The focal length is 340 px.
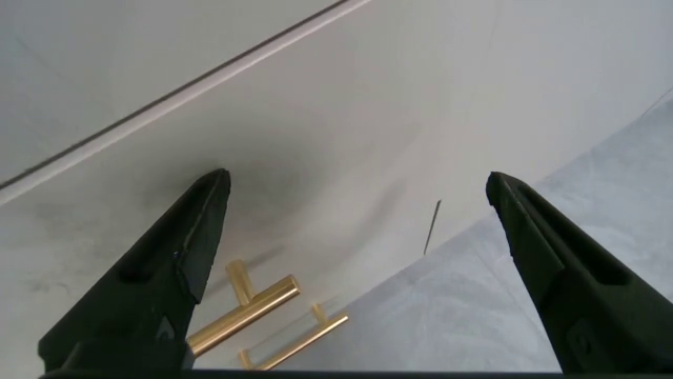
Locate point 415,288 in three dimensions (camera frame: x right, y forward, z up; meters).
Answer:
(0.147, 0.617, -0.183)

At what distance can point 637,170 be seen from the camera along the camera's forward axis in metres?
0.632

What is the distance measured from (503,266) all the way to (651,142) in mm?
384

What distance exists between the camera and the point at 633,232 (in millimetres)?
591

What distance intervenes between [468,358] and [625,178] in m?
0.442

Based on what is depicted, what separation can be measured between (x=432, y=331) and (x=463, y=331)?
0.165 feet

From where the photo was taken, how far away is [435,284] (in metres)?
0.614

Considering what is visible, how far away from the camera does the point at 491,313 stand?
58.1 cm

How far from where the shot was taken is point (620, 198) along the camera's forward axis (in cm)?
61.7

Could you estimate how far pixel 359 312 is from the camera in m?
0.621

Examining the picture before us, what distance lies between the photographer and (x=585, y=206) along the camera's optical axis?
0.621 metres

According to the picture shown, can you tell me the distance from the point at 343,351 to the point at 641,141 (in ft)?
2.265

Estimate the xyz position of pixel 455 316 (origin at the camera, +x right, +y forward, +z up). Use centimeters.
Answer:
(21.0, 58.9, -22.3)

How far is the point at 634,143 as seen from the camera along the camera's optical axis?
25.66 inches

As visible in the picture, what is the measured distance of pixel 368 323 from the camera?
2.001 feet

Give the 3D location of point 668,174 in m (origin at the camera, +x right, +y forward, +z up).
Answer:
(0.610, 0.619, 0.023)

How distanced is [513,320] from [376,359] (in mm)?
239

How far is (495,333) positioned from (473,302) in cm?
5.7
